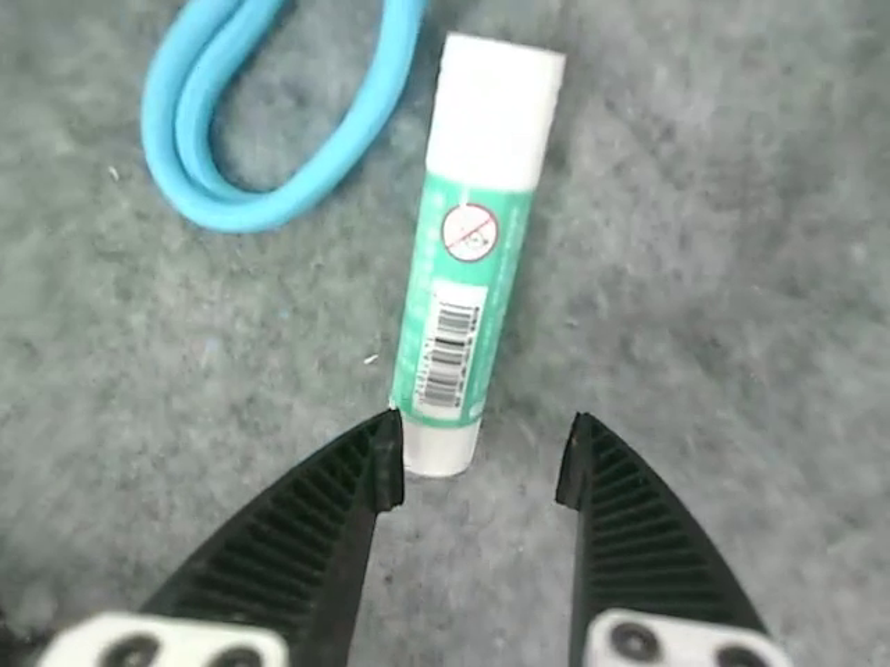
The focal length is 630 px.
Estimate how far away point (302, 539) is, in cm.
9.5
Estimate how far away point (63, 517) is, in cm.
15.9
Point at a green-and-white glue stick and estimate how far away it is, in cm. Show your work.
Pixel: (473, 236)
Endpoints: (424, 474), (507, 43)
Size in the image = √((507 - 424)² + (474 - 43)²) = 439 px
True size ≈ 8.4 cm
Depth = focal length · true size / size in the image = 630 · 8.4 / 439 = 12.1 cm
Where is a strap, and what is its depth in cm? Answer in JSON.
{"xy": [264, 211], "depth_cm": 12.1}
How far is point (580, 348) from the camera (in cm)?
13.8
